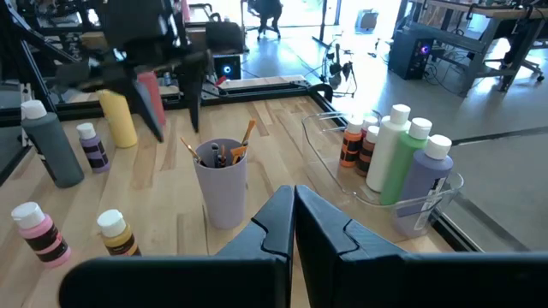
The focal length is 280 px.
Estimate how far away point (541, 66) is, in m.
3.371
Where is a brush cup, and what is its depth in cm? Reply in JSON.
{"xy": [221, 183], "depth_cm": 37.9}
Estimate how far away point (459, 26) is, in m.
3.234
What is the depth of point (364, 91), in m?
2.932
